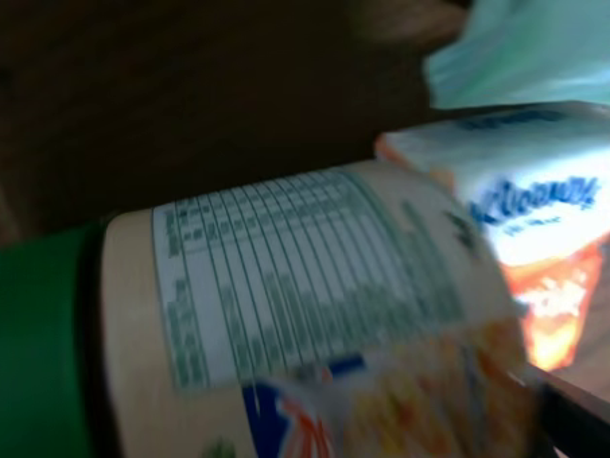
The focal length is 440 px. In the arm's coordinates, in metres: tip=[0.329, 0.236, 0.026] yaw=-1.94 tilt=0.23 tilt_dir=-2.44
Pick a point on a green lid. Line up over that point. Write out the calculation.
Green lid: pixel (2, 433)
Going straight down, the gripper lands at: (228, 300)
Error right in the image: about -0.039 m
Error up in the image: about 0.026 m (as if seen from straight overhead; perspective puts the point's pixel below the landing spot)
Image right, in the arm's axes = (cos(yaw), sin(yaw)) = (cos(-1.94), sin(-1.94)) = (-0.361, -0.933)
Image up, in the arm's axes = (-sin(yaw), cos(yaw)) = (0.933, -0.361)
Move = error right * image right + error up * image up = -0.039 * (-0.361, -0.933) + 0.026 * (0.933, -0.361) = (0.038, 0.027) m
New position = tip + move = (0.329, 0.236) + (0.038, 0.027) = (0.367, 0.263) m
Distance to move = sqrt(0.038^2 + 0.027^2) = 0.047 m
Already lined up (within 0.02 m)? 0.047 >= 0.02, so no
